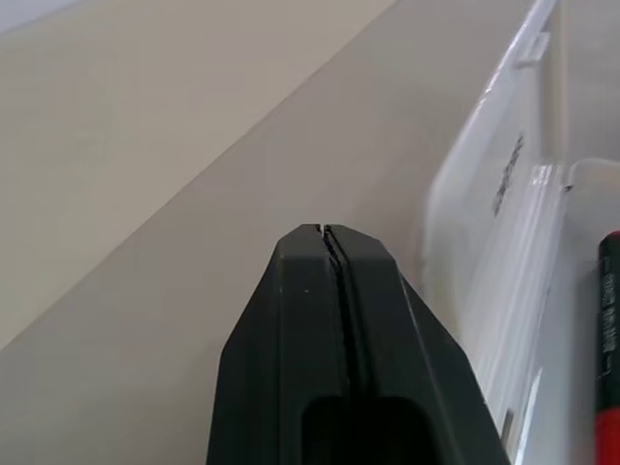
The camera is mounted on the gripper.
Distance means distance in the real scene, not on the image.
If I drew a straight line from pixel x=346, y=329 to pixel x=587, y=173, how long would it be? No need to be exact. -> Roughly 24 cm in a straight line.
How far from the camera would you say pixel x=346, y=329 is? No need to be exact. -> Somewhere near 7 cm.
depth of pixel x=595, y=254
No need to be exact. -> About 22 cm.
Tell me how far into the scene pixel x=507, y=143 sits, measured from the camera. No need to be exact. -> Looks like 17 cm.
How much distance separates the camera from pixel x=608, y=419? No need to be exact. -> About 16 cm.
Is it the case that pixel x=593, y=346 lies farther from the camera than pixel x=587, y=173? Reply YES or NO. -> NO
